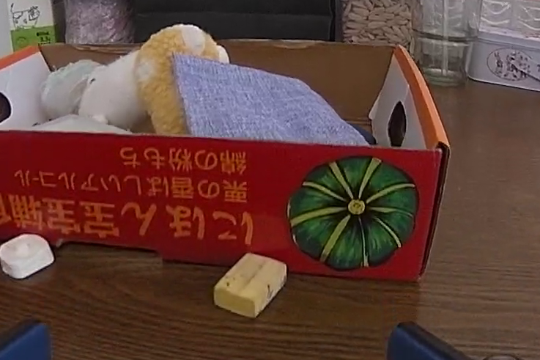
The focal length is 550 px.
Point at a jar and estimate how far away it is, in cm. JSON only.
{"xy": [374, 13], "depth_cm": 61.5}
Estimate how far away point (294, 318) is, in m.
0.236
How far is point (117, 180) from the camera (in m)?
0.258
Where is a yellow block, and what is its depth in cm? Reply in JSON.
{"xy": [250, 284], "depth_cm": 24.1}
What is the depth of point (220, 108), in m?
0.302
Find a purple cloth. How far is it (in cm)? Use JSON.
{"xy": [257, 108], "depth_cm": 31.4}
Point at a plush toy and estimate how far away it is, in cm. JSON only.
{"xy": [147, 86], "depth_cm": 36.2}
